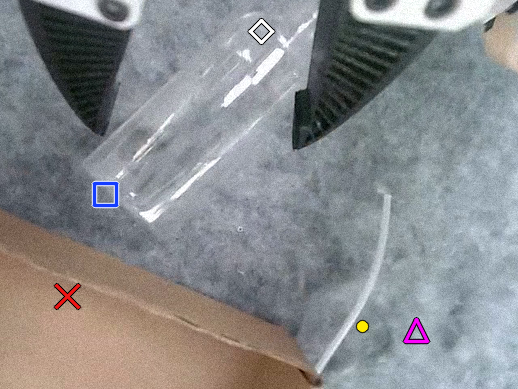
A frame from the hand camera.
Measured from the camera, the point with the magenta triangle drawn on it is 0.185 m away.
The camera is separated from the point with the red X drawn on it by 0.160 m.
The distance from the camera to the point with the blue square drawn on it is 0.161 m.
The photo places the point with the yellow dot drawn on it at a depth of 0.180 m.
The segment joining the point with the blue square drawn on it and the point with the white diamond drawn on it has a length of 0.104 m.
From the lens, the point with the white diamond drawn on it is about 0.174 m away.
